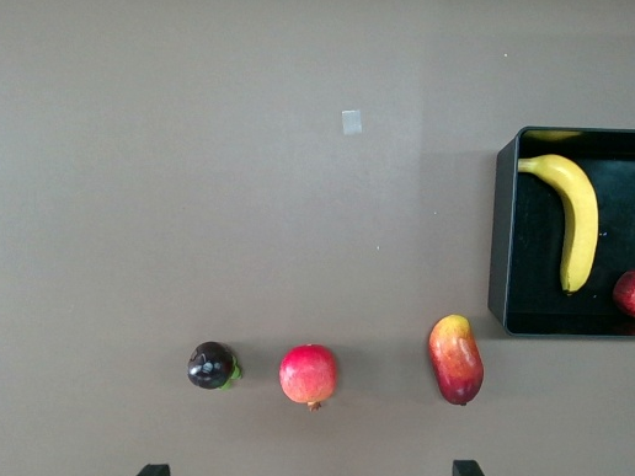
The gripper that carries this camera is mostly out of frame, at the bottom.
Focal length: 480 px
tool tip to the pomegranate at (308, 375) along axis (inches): 17.3
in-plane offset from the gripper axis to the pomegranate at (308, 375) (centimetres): 3.7 to the left, 8.2 down
